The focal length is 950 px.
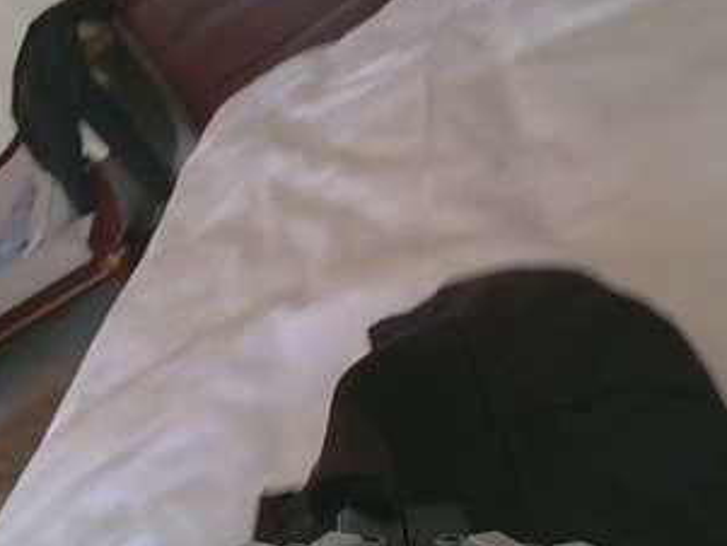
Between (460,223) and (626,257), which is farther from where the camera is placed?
(460,223)

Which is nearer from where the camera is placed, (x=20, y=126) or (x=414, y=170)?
(x=414, y=170)

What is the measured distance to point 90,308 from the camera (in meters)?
3.656

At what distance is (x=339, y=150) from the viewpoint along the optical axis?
1.023 meters

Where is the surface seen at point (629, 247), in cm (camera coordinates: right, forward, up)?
(14.7, 53.0, 1.4)

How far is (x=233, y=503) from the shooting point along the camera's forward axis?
55.1cm

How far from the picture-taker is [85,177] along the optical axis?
290.9 centimetres

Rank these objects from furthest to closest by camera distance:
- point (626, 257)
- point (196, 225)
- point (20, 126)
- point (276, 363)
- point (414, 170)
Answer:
point (20, 126), point (196, 225), point (414, 170), point (276, 363), point (626, 257)

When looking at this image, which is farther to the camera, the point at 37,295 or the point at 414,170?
the point at 37,295

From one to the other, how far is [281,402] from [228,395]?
0.170ft

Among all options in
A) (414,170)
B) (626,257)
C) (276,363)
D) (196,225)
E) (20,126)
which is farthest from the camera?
(20,126)

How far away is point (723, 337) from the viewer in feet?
1.406

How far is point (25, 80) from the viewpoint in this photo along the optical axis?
2.794 meters

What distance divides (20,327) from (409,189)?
106.63 inches

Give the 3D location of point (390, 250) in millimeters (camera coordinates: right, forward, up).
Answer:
(19, 689, 16)

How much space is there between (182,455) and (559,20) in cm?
59.7

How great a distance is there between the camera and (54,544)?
0.618 m

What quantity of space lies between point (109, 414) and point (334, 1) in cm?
238.5

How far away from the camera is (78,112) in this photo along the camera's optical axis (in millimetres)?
2772

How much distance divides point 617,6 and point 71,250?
2.464 m

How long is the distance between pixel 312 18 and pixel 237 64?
0.945 feet

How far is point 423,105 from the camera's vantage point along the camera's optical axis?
38.17 inches

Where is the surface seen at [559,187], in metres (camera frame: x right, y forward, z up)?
(0.129, 0.631, 0.056)
